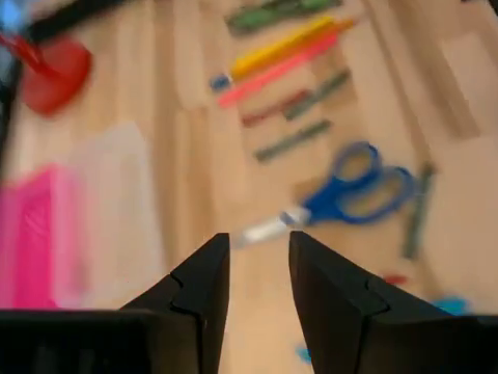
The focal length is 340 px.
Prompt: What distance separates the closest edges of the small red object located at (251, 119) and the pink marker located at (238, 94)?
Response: 3.0cm

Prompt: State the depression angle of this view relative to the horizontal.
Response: 60°

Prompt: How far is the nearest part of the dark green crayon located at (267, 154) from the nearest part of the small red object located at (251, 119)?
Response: 3.7cm

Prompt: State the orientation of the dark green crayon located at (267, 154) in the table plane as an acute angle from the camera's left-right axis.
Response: 18°

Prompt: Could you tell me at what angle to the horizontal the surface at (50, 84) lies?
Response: 4°

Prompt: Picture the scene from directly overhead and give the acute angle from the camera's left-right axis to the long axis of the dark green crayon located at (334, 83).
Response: 30°

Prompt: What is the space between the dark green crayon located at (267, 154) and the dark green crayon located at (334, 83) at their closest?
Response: 2.0cm

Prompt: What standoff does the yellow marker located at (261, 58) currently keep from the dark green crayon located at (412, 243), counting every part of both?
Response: 19.7cm

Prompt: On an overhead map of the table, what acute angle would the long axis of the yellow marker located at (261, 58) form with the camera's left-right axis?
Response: 15°

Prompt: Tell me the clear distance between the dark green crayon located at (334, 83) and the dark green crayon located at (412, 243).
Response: 12.7cm

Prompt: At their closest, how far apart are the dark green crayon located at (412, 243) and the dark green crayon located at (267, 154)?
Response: 10.1cm

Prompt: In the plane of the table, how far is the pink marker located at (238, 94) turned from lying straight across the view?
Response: 20°

